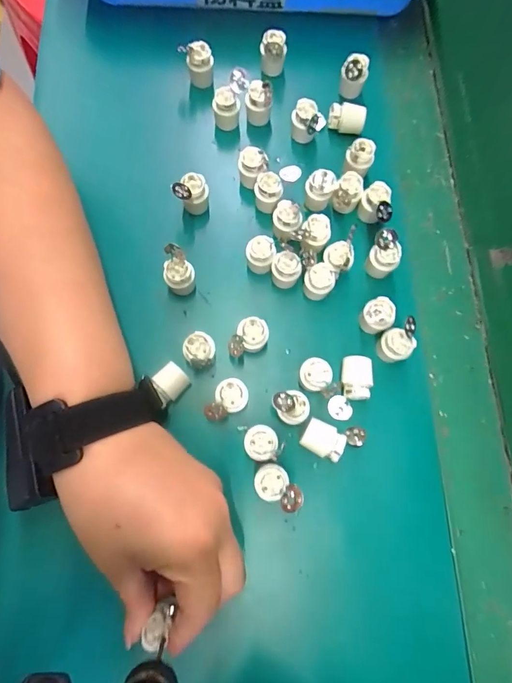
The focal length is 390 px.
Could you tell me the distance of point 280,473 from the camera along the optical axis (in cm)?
24.4

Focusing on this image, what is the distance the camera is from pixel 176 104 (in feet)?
1.161

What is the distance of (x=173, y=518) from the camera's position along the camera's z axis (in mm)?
191

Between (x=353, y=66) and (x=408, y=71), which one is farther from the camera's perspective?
(x=408, y=71)

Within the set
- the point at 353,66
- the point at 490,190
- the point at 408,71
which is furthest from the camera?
the point at 490,190

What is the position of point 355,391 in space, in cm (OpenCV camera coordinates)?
(6.7, 3.4, 26.3)

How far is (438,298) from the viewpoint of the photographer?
0.301 meters

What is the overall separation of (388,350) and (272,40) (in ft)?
0.882

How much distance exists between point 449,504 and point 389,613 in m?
0.085

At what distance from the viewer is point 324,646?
26.8cm

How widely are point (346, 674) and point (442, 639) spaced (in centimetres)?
6.8

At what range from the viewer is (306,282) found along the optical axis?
277 millimetres

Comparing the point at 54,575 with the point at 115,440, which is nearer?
the point at 115,440

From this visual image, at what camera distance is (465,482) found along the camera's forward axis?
0.875 ft

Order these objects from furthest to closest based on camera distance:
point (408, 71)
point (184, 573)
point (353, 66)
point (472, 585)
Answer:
1. point (408, 71)
2. point (353, 66)
3. point (472, 585)
4. point (184, 573)

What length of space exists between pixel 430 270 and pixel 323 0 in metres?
0.253

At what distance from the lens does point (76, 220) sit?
0.249m

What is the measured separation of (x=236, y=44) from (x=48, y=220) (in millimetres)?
244

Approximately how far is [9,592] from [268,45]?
0.442 metres

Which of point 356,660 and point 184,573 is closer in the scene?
point 184,573

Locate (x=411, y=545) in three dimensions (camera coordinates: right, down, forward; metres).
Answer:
(0.108, 0.142, 0.271)

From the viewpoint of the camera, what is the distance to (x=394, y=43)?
360mm

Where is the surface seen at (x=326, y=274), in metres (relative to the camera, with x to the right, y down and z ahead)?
(0.050, -0.048, 0.276)
